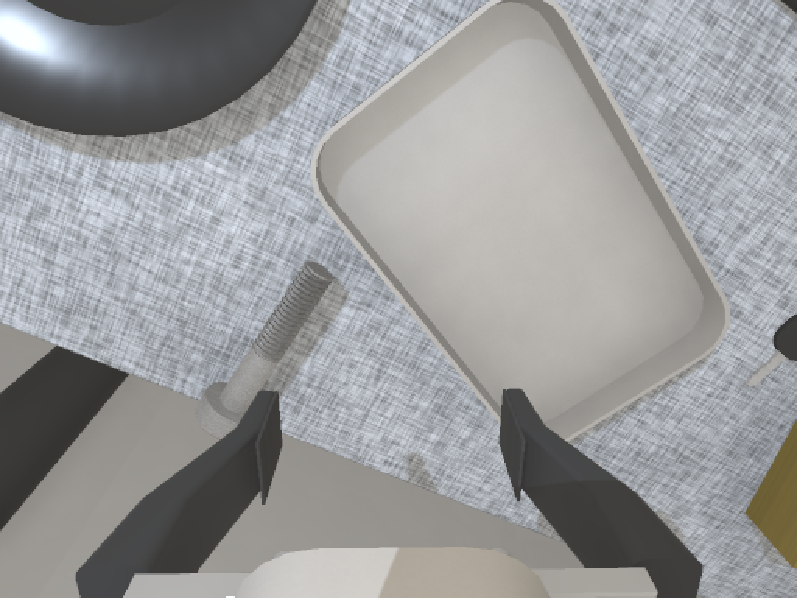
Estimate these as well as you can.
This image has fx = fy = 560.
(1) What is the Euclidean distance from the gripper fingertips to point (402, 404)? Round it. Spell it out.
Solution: fifteen centimetres
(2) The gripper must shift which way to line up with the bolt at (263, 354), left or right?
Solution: left
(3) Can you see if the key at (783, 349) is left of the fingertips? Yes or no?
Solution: no
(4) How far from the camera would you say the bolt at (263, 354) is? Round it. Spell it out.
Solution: twenty-seven centimetres
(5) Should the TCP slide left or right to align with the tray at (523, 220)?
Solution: right
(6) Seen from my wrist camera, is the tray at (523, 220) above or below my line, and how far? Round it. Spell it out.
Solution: up by three centimetres
